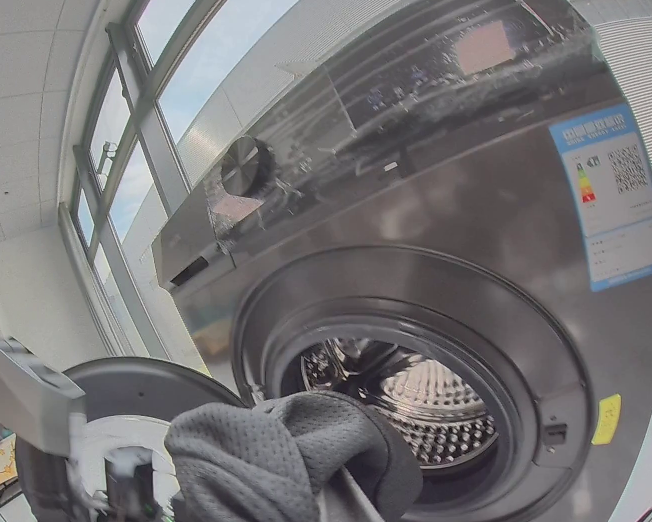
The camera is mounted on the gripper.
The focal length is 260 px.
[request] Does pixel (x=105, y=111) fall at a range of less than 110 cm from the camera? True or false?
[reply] false
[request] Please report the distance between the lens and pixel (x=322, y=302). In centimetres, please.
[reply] 25.8 cm
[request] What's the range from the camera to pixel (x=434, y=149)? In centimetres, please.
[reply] 16.7 cm
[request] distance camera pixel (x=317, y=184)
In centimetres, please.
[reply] 21.1 cm
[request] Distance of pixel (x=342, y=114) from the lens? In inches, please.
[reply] 7.4 in
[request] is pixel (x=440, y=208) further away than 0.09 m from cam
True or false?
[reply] true
